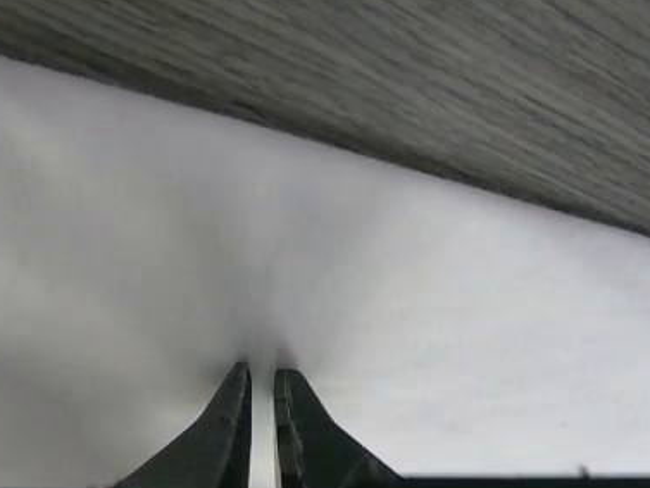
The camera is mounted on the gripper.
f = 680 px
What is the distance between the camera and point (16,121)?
11.0 cm.
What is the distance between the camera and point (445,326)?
15.6 cm.
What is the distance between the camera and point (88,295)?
12.9 cm.
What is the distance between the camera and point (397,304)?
15.0 cm.
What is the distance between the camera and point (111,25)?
10.9 cm.
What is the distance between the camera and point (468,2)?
12.3 cm.
